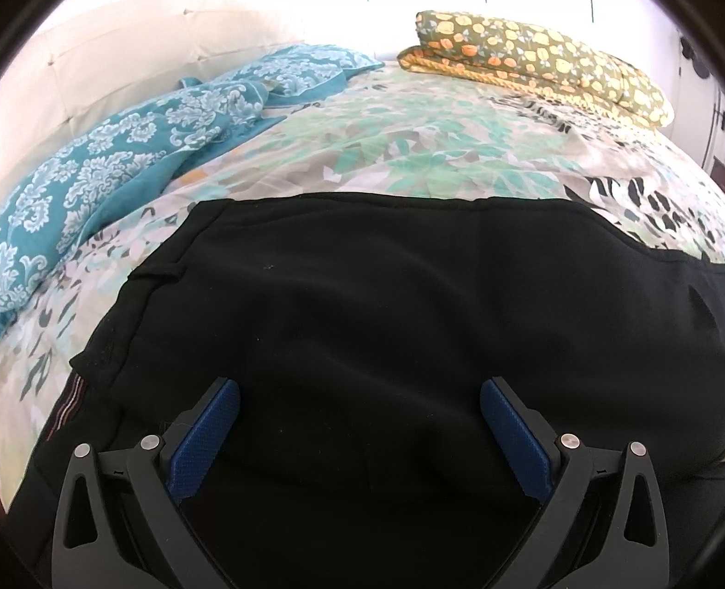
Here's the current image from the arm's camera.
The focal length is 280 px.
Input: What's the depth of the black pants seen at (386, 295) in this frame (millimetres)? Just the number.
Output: 128
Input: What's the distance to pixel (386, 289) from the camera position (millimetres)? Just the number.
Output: 130
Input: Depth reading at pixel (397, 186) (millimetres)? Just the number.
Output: 223
